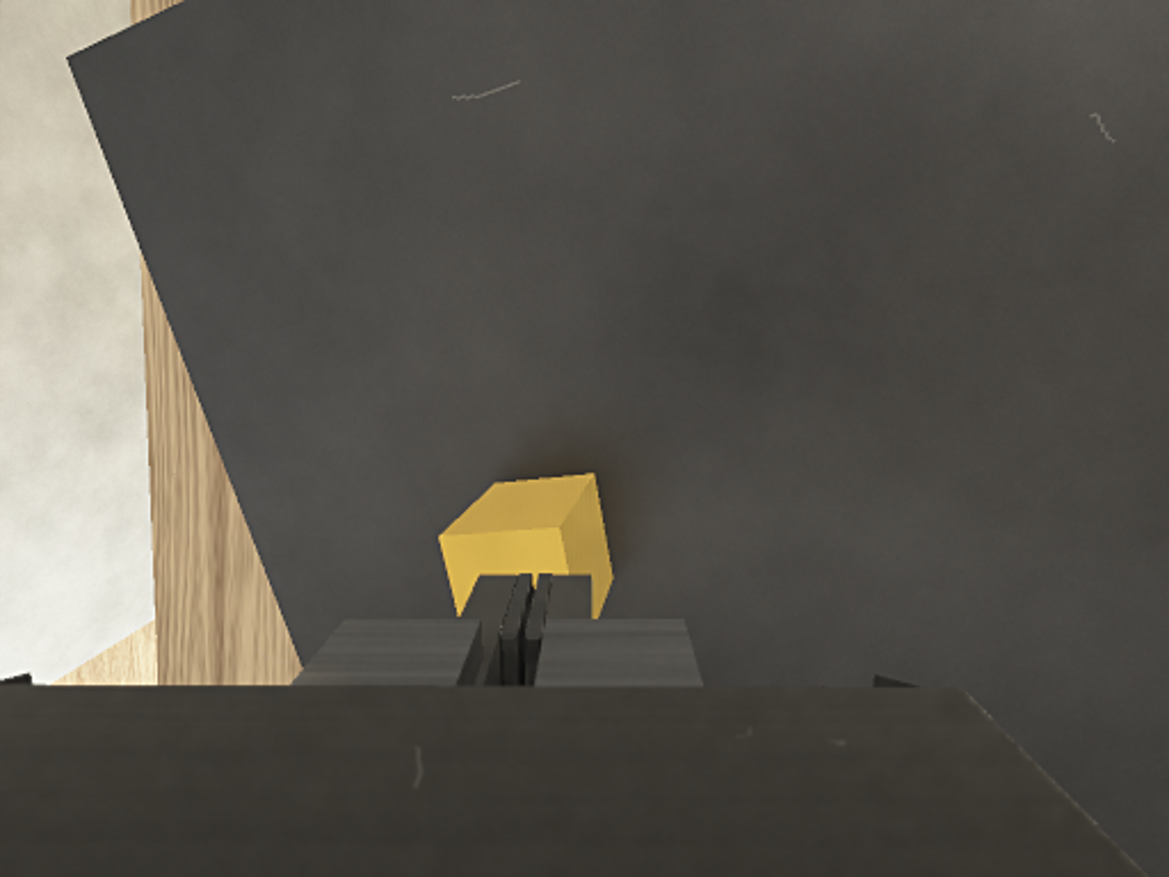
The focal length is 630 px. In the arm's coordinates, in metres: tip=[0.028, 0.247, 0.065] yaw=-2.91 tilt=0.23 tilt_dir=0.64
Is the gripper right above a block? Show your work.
Block: pixel (530, 535)
Where the gripper would land: (637, 443)
Gap right in the image ≈ -0.023 m
Gap up in the image ≈ -0.014 m
Image right, in the arm's axes = (cos(yaw), sin(yaw)) = (cos(-2.91), sin(-2.91)) = (-0.973, -0.230)
Image up, in the arm's axes = (-sin(yaw), cos(yaw)) = (0.230, -0.973)
Move = gap right * image right + gap up * image up = -0.023 * (-0.973, -0.230) + (-0.014) * (0.230, -0.973) = (0.019, 0.019) m
New position = tip + move = (0.028, 0.247) + (0.019, 0.019) = (0.047, 0.266) m
Length of the move = sqrt(0.019^2 + 0.019^2) = 0.027 m
Lined up (within 0.02 m)? 0.027 >= 0.02, so no
